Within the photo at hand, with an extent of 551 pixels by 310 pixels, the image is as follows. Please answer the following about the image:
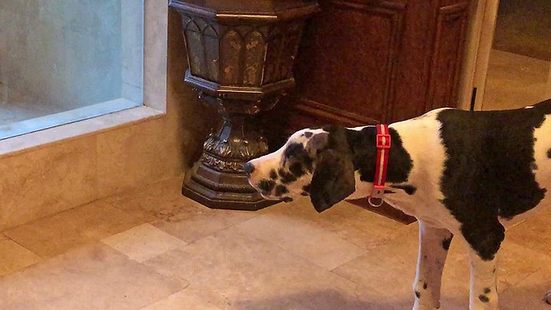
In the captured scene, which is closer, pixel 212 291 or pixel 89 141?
pixel 212 291

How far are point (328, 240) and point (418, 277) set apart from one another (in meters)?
0.75

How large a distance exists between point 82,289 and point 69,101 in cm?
110

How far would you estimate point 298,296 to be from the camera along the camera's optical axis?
2.71m

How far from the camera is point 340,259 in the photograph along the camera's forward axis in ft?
9.78

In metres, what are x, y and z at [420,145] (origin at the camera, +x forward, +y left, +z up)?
(2.12, -0.37, 0.02)

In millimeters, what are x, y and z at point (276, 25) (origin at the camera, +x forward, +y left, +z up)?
(3058, -3, 482)

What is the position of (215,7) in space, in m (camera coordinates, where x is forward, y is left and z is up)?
(3.03, 0.22, 0.54)

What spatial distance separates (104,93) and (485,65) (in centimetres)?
163

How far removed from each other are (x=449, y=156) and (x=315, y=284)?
87 cm

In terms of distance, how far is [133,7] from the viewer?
137 inches

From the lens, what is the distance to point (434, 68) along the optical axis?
10.3 ft

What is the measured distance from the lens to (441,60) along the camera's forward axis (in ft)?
10.3

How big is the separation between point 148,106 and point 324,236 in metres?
0.98

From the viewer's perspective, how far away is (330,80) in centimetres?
343

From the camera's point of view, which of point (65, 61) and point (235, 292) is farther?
point (65, 61)

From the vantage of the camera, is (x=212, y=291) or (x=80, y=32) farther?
(x=80, y=32)

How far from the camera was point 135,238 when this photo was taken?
3.03 metres

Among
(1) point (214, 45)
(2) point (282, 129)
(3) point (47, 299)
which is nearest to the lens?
(3) point (47, 299)

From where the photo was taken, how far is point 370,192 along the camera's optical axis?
84.3 inches

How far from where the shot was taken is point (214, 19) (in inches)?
119

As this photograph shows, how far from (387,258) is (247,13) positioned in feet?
3.35

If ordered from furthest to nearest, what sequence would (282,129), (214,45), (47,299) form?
(282,129) > (214,45) > (47,299)
